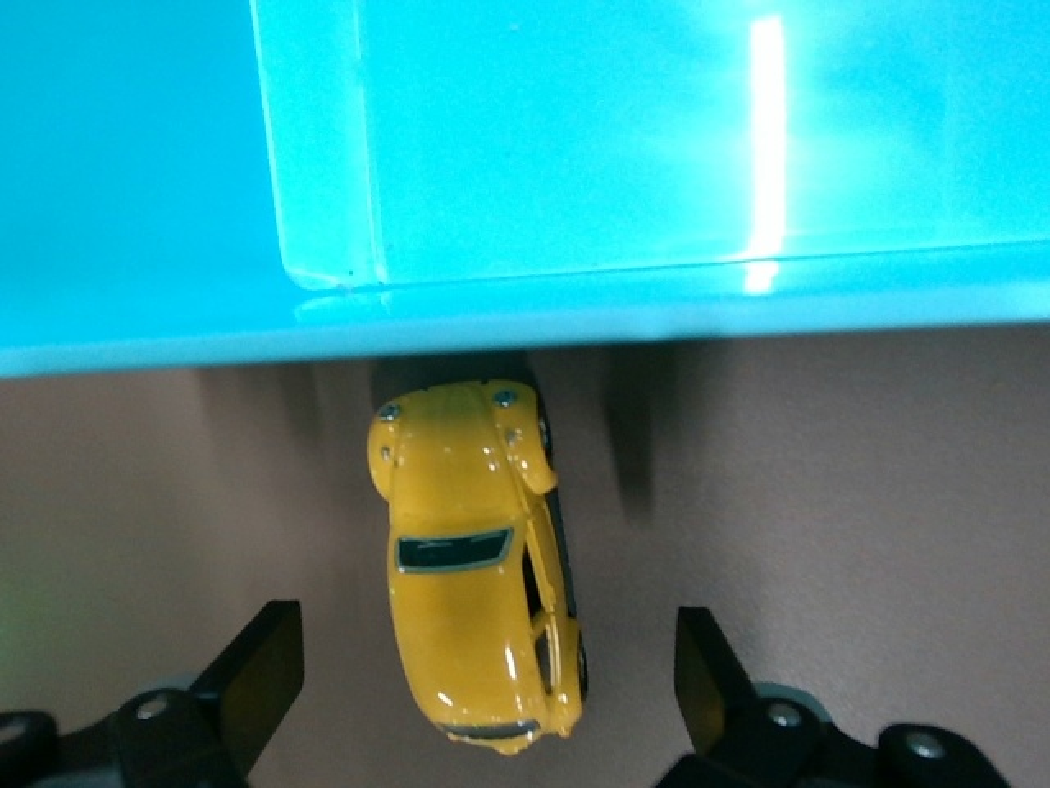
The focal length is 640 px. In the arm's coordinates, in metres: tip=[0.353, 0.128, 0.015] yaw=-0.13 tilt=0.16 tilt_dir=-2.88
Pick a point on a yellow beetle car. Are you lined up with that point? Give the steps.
Yellow beetle car: at (483, 606)
Where the gripper would land: (490, 641)
Offset right in the image ≈ 0.000 m
Offset up in the image ≈ 0.014 m
Image right, in the arm's axes = (cos(yaw), sin(yaw)) = (cos(-0.13), sin(-0.13)) = (0.992, -0.130)
Image up, in the arm's axes = (-sin(yaw), cos(yaw)) = (0.130, 0.992)
Move = offset right * image right + offset up * image up = 0.000 * (0.992, -0.130) + 0.014 * (0.130, 0.992) = (0.002, 0.014) m
New position = tip + move = (0.353, 0.128) + (0.002, 0.014) = (0.355, 0.142) m
Length of the move = sqrt(0.002^2 + 0.014^2) = 0.014 m
Lined up (within 0.02 m)? 0.014 < 0.02, so yes
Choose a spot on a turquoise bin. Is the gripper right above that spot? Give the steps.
Turquoise bin: at (264, 179)
Where the gripper would land: (490, 641)
Offset right in the image ≈ -0.063 m
Offset up in the image ≈ 0.121 m
Image right, in the arm's axes = (cos(yaw), sin(yaw)) = (cos(-0.13), sin(-0.13)) = (0.992, -0.130)
Image up, in the arm's axes = (-sin(yaw), cos(yaw)) = (0.130, 0.992)
Move = offset right * image right + offset up * image up = -0.063 * (0.992, -0.130) + 0.121 * (0.130, 0.992) = (-0.047, 0.128) m
New position = tip + move = (0.353, 0.128) + (-0.047, 0.128) = (0.306, 0.256) m
Length of the move = sqrt((-0.047)^2 + 0.128^2) = 0.136 m
Lined up (within 0.02 m)? 0.136 >= 0.02, so no
